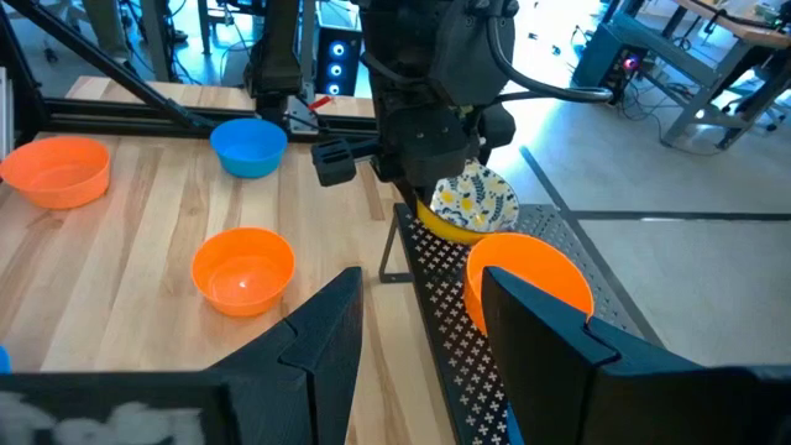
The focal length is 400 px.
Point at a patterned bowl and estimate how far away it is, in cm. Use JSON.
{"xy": [473, 199], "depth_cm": 46.7}
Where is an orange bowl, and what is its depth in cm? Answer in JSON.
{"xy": [242, 261], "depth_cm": 52.8}
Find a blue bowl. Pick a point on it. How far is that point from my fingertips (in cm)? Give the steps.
Where the fingertips would meet: at (432, 289), depth ≈ 10.9 cm
Blue bowl: at (249, 141), depth ≈ 69.5 cm
Forward = object depth − fingertip depth = 69.5 − 10.9 = 58.6 cm
Right of the fingertips ≈ -26.1 cm
Down from the fingertips ≈ -15.5 cm
Total distance = √(forward² + right² + down²) = √(58.6² + (-26.1)² + (-15.5)²) = 66.0 cm
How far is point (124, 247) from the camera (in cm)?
51.8
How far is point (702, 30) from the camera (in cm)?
323.8
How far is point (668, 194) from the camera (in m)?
2.638
